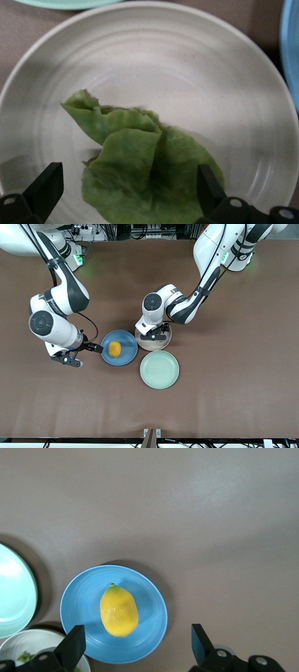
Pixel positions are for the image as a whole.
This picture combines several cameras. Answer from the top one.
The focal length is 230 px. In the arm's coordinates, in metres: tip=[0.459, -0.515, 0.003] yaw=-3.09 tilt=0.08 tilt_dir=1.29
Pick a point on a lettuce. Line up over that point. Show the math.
Lettuce: pixel (143, 174)
Going straight down, the gripper lands at: (130, 175)
Gap right in the picture ~ 0.009 m
Gap up in the picture ~ 0.008 m
Picture right, in the arm's axes = (cos(yaw), sin(yaw)) = (cos(-3.09), sin(-3.09)) = (-0.999, -0.052)
Picture up, in the arm's axes = (-sin(yaw), cos(yaw)) = (0.052, -0.999)
Move = gap right * picture right + gap up * picture up = 0.009 * (-0.999, -0.052) + 0.008 * (0.052, -0.999) = (-0.009, -0.008) m
Goal = tip + move = (0.459, -0.515) + (-0.009, -0.008) = (0.450, -0.523) m
Length of the move = sqrt((-0.009)**2 + (-0.008)**2) = 0.012 m
Lined up before moving (within 0.02 m)? 0.012 < 0.02, so yes
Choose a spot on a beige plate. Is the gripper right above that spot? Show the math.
Beige plate: pixel (190, 74)
Going straight down, the gripper lands at: (130, 175)
Gap right in the picture ~ 0.043 m
Gap up in the picture ~ 0.072 m
Picture right, in the arm's axes = (cos(yaw), sin(yaw)) = (cos(-3.09), sin(-3.09)) = (-0.999, -0.052)
Picture up, in the arm's axes = (-sin(yaw), cos(yaw)) = (0.052, -0.999)
Move = gap right * picture right + gap up * picture up = 0.043 * (-0.999, -0.052) + 0.072 * (0.052, -0.999) = (-0.039, -0.074) m
Goal = tip + move = (0.459, -0.515) + (-0.039, -0.074) = (0.420, -0.589) m
Length of the move = sqrt((-0.039)**2 + (-0.074)**2) = 0.084 m
Lined up (within 0.02 m)? 0.084 >= 0.02, so no
